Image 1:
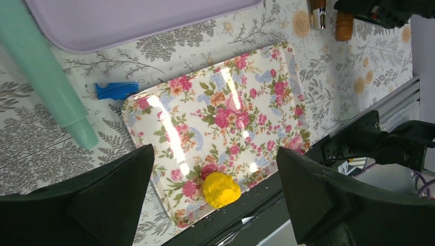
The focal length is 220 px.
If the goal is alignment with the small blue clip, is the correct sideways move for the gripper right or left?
left
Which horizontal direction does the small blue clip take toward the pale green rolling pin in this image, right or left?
left
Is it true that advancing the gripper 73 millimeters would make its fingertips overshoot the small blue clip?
no
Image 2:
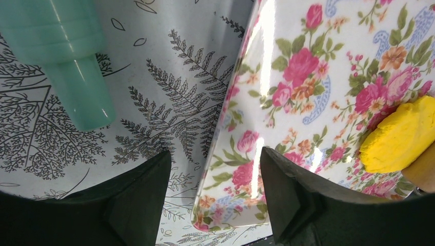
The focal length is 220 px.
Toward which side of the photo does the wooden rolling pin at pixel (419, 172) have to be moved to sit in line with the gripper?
left
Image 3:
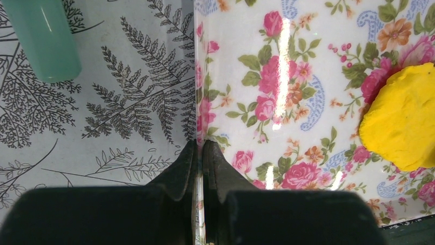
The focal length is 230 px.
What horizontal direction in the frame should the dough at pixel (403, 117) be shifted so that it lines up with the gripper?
left
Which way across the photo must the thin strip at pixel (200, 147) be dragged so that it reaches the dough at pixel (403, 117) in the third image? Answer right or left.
right
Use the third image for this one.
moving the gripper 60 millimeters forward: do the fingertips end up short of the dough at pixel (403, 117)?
no
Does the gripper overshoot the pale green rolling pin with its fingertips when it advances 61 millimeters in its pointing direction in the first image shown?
no
